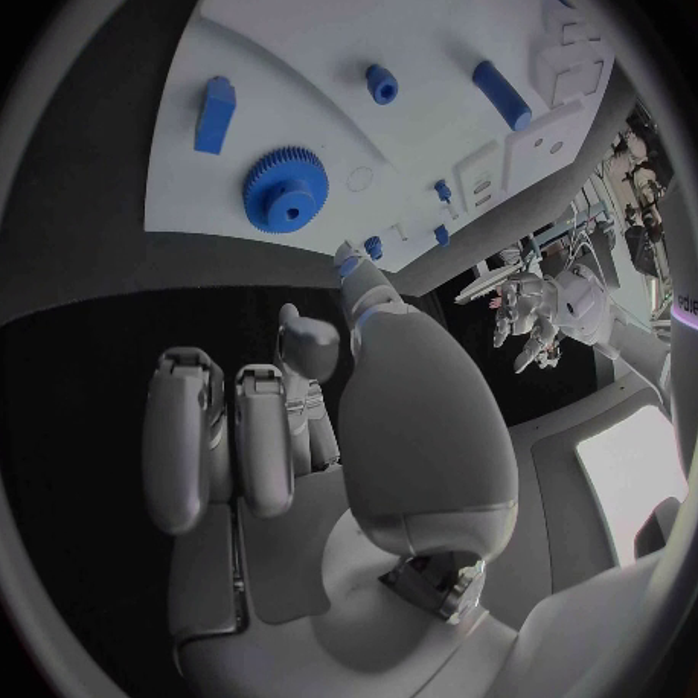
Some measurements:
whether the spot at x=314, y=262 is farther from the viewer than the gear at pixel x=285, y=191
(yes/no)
yes
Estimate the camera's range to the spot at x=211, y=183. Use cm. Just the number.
9.2
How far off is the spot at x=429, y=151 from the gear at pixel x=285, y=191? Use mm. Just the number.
120
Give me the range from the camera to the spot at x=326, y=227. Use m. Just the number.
0.189
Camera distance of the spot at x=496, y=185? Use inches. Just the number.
7.6
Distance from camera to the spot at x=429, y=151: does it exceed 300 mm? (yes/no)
no
